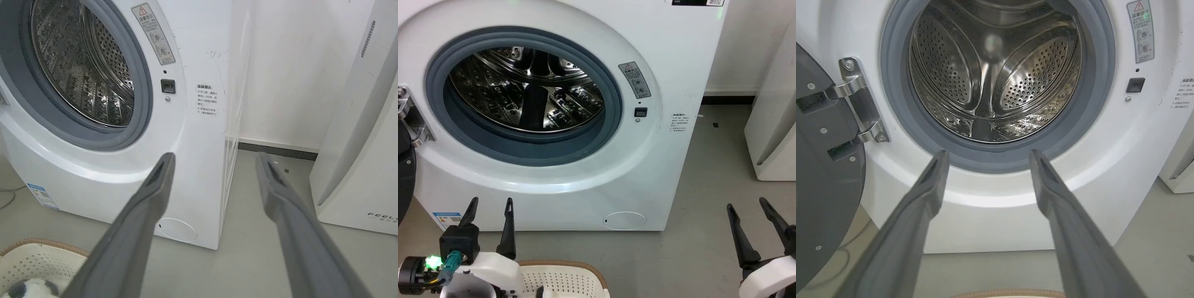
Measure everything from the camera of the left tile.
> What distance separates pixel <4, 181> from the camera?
Roughly 856 mm.
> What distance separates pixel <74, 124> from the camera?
Roughly 513 mm.
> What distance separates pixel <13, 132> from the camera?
Roughly 503 mm.
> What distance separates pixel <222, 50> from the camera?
Roughly 258 mm.
